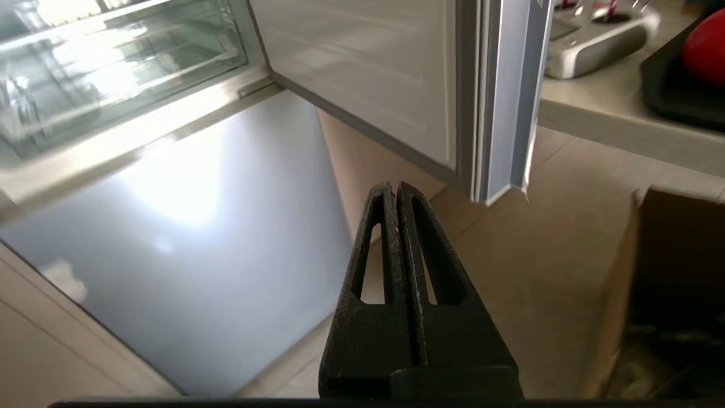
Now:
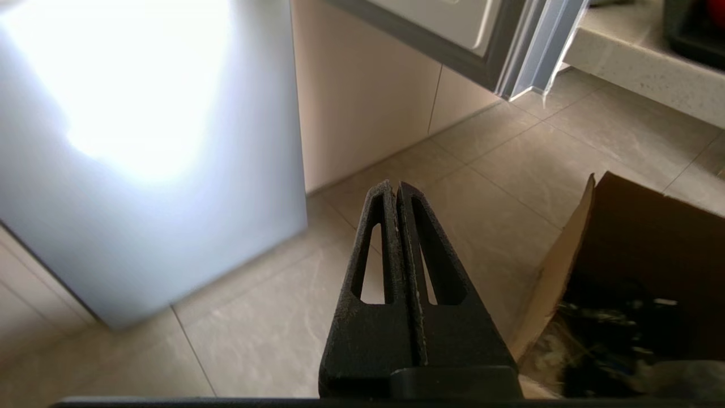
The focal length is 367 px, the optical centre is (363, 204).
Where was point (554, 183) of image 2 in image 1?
[602, 197]
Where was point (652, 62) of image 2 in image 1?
[639, 127]
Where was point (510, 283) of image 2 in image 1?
[575, 311]
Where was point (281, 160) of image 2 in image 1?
[329, 232]
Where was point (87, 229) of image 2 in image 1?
[178, 327]
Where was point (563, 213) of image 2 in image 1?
[619, 227]
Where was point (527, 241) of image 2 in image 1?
[584, 263]
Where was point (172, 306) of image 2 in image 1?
[255, 380]
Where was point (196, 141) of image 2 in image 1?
[255, 235]
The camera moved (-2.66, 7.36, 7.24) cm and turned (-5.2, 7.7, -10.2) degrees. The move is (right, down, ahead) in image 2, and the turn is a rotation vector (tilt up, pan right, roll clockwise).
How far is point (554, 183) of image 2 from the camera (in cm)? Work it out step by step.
In image 1: (602, 197)
Lens distortion: small
With the camera's turn undone = (602, 197) rotated by (5.2, -7.7, 10.2) degrees = (538, 201)
Shift in y = 201 − 183 = 18 px
Pixels from centre = 201 − 204 = -3 px
Depth = (focal length × move down − pixels from centre × move ahead) / shift = (367 × 7.36 − (-3) × 7.24) / 18 = (2701.12 − (-21.72)) / 18 = 2722.84 / 18 = 151.3 cm
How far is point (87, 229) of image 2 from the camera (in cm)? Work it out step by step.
In image 1: (178, 327)
Lens distortion: small
With the camera's turn undone = (178, 327) rotated by (5.2, -7.7, 10.2) degrees = (99, 259)
Shift in y = 259 − 229 = 30 px
Pixels from centre = 259 − 204 = 55 px
Depth = (focal length × move down − pixels from centre × move ahead) / shift = (367 × 7.36 − 55 × 7.24) / 30 = (2701.12 − 398.2) / 30 = 2302.92 / 30 = 76.8 cm
